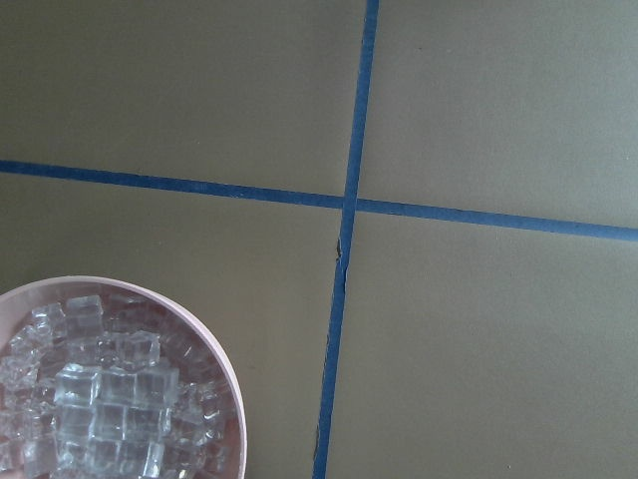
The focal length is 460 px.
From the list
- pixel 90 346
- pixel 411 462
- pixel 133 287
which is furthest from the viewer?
pixel 411 462

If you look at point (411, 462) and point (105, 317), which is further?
point (411, 462)

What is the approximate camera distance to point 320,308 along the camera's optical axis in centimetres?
37.2

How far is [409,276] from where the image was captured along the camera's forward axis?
0.373 metres

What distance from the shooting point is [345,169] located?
37.4 centimetres

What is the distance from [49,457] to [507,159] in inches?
15.96

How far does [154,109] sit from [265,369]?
0.753ft

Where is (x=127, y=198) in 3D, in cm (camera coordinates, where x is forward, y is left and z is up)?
(37.4, 15.7, 3.2)

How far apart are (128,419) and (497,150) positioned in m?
0.342

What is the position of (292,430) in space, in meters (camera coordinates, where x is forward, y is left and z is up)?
(0.371, 0.022, -0.155)

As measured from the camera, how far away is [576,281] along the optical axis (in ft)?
1.222

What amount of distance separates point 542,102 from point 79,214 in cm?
38.7

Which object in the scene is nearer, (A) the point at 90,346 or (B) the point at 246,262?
(A) the point at 90,346

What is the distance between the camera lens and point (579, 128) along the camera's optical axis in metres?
0.374

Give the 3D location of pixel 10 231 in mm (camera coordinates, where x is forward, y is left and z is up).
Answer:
(373, 252, 6)

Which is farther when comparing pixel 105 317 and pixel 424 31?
pixel 424 31

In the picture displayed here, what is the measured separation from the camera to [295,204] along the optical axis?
373mm

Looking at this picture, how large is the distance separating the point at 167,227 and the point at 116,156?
7.1 centimetres

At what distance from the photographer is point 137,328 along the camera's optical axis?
32.4 centimetres

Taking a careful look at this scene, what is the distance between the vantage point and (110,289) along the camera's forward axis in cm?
31.4

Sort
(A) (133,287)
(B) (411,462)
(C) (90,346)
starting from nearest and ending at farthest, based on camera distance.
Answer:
(A) (133,287) → (C) (90,346) → (B) (411,462)

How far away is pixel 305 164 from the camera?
1.226 feet

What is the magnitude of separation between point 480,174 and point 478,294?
0.098 meters
